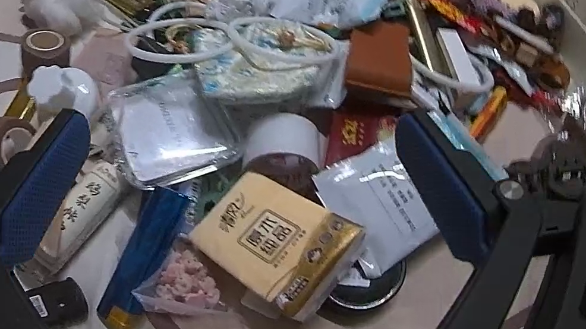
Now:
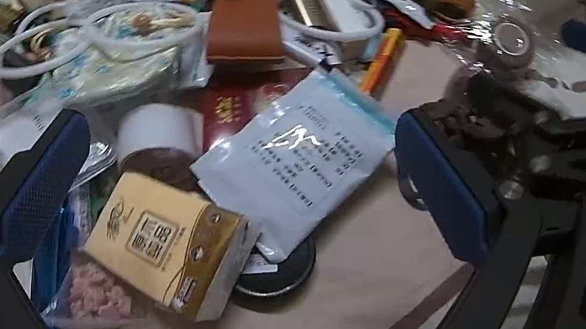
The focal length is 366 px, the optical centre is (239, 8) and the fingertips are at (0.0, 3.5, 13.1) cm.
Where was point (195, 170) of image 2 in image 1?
[316, 181]
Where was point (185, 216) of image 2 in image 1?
[308, 220]
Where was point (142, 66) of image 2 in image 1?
[287, 78]
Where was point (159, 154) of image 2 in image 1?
[287, 161]
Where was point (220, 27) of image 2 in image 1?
[359, 57]
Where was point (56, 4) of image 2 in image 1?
[192, 3]
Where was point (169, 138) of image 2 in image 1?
[301, 147]
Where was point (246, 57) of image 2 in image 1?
[380, 88]
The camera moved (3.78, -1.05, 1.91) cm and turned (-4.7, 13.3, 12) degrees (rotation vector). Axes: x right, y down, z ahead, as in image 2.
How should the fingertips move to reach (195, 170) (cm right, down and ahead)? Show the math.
Same point in image 1: (316, 181)
Lens distortion: too large to triangulate
Depth ≈ 17.5 cm
Right of the camera ≈ -2.3 cm
Down from the camera ≈ 8.3 cm
Offset = (right, down, depth) - fingertips = (-2.3, 8.3, 17.5) - (0.0, 3.5, 13.1) = (-2.3, 4.8, 4.4) cm
Between the fingers? no
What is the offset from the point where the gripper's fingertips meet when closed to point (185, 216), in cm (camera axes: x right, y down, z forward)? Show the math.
Same point in image 1: (308, 220)
Lens distortion: too large to triangulate
Depth ≈ 14.2 cm
Right of the camera ≈ -2.4 cm
Down from the camera ≈ 9.2 cm
Offset = (right, down, depth) - fingertips = (-2.4, 9.2, 14.2) - (0.0, 3.5, 13.1) = (-2.4, 5.7, 1.1) cm
Between the fingers? no
